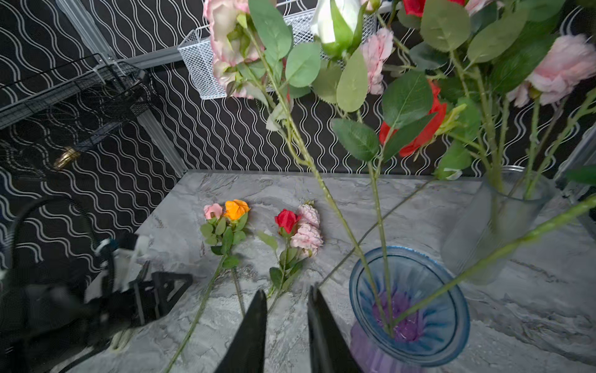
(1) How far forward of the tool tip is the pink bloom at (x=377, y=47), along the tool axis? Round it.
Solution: Approximately 9 inches.
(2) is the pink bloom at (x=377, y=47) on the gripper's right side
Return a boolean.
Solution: True
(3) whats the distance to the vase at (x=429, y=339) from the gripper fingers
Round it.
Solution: Approximately 7 inches.
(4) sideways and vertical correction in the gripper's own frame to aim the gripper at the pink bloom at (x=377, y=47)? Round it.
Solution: Right: 5 inches and up: 4 inches.
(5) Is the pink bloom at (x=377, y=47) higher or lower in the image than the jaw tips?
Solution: Higher.
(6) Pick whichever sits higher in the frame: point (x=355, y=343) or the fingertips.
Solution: The fingertips.
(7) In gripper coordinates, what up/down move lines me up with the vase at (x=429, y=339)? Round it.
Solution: Down: 5 inches.
